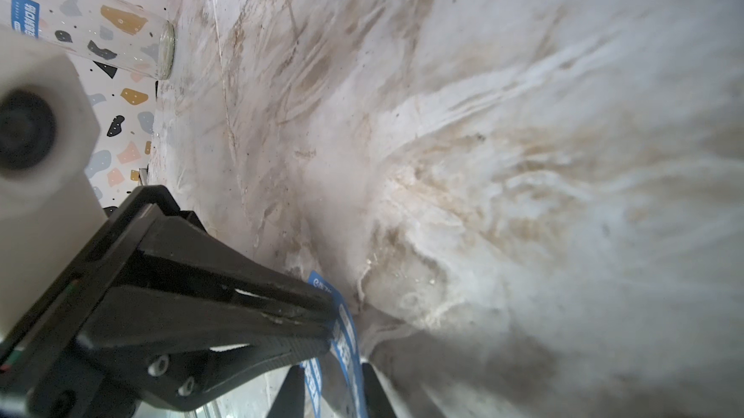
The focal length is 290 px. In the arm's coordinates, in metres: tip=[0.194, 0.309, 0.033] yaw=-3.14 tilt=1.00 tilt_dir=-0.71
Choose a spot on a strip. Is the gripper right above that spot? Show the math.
Strip: pixel (345, 343)
Where the gripper would land: (371, 365)
Gap right in the image ≈ -0.011 m
Gap up in the image ≈ 0.006 m
Image right, in the arm's axes = (cos(yaw), sin(yaw)) = (cos(-3.14), sin(-3.14)) = (-1.000, -0.002)
Image up, in the arm's axes = (-sin(yaw), cos(yaw)) = (0.002, -1.000)
Move = gap right * image right + gap up * image up = -0.011 * (-1.000, -0.002) + 0.006 * (0.002, -1.000) = (0.011, -0.006) m
New position = tip + move = (0.194, 0.309) + (0.011, -0.006) = (0.205, 0.303) m
Distance to move = sqrt(0.011^2 + (-0.006)^2) = 0.013 m
Lined up (within 0.02 m)? 0.013 < 0.02, so yes
